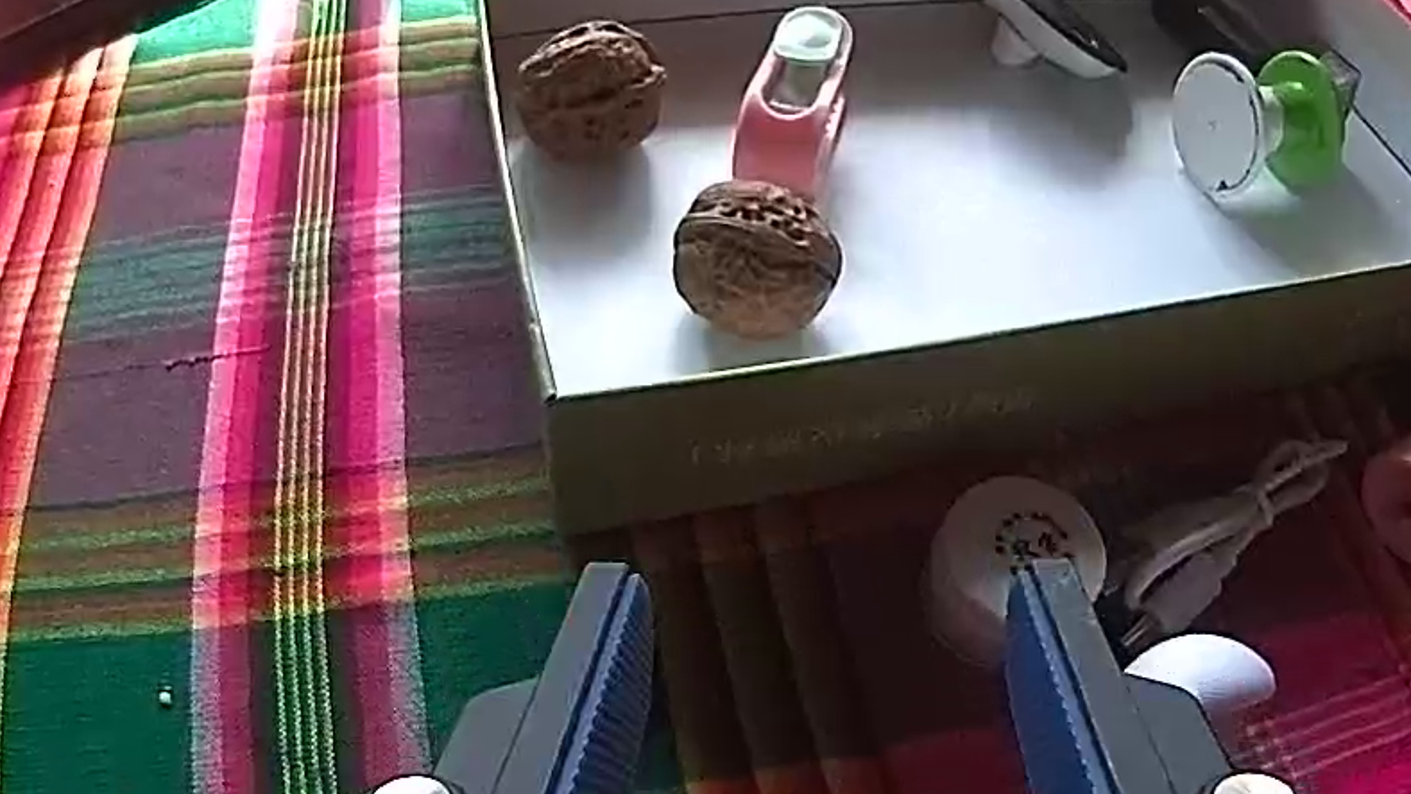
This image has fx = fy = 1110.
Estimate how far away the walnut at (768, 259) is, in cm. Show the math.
Physical size: about 3.0 cm
Endpoints: (674, 259), (840, 259)
Size in pixels = 840 - 674 = 166 px
Depth = focal length * physical size / size in pixels = 1110 * 3.0 / 166 = 20.1 cm
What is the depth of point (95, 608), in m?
0.152
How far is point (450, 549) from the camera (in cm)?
17.2
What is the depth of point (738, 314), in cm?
19.5
